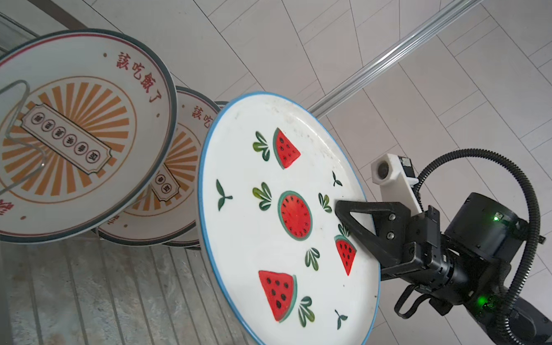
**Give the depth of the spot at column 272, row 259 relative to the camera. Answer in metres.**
0.188m or so.

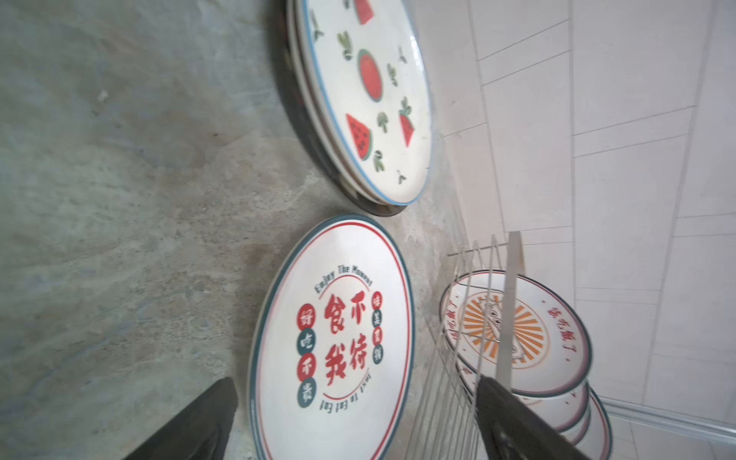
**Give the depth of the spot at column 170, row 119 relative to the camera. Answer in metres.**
0.129m or so.

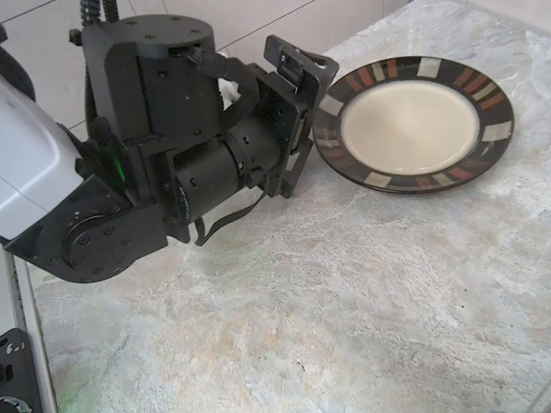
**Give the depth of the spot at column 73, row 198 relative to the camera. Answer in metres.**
0.213m or so.

